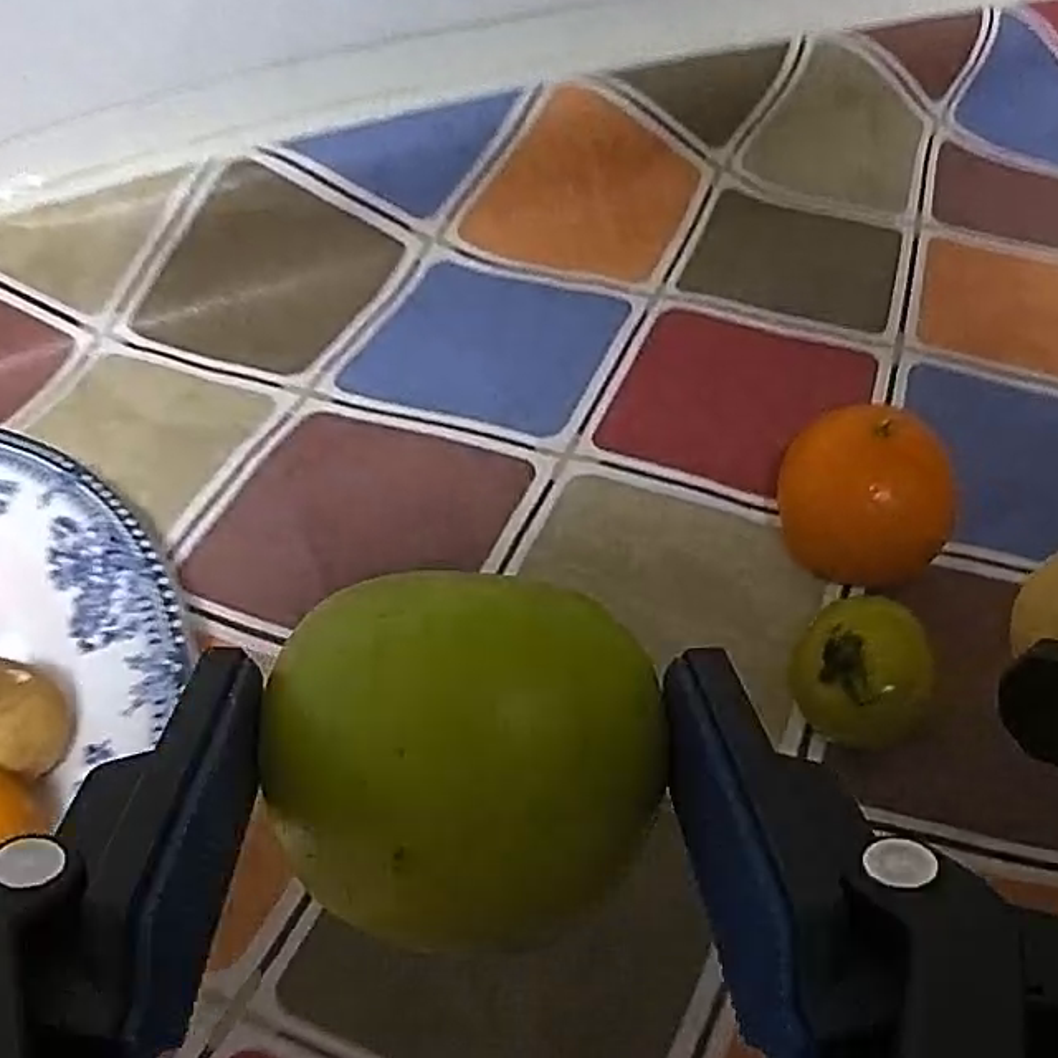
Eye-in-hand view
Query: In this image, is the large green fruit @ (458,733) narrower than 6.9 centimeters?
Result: Yes
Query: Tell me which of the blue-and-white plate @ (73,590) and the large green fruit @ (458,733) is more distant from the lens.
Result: The blue-and-white plate
